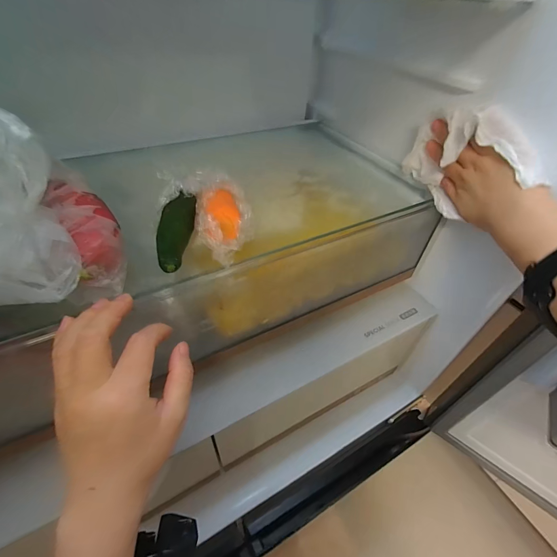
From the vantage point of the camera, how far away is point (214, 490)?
45.3 centimetres

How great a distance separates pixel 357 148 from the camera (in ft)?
1.662

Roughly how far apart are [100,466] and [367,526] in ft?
5.004

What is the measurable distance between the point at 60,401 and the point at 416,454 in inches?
61.13

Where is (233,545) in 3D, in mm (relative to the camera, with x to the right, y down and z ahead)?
(-69, 410, 466)

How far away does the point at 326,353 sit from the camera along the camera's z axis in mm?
433

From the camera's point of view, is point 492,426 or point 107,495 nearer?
point 107,495

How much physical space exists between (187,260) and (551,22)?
1.332 ft

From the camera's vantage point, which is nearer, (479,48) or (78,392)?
(78,392)

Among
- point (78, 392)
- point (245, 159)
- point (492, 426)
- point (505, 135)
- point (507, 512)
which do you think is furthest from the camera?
point (507, 512)

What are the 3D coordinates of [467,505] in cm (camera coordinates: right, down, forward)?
(76.5, 91.8, 122.7)

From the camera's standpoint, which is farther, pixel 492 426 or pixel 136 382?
pixel 492 426

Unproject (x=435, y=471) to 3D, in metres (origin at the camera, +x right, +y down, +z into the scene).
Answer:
(0.676, 0.835, 1.312)

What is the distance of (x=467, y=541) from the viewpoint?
1191 millimetres

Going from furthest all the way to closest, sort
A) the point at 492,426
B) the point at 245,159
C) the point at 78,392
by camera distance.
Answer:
1. the point at 492,426
2. the point at 245,159
3. the point at 78,392

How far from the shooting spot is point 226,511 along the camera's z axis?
0.460 metres

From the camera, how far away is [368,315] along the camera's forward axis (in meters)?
0.470

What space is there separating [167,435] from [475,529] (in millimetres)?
1563

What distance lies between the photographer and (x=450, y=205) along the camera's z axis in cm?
37.7

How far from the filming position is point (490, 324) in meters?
0.455

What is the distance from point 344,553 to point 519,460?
1.145 m

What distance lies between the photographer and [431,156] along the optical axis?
405mm

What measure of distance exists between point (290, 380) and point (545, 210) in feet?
1.088
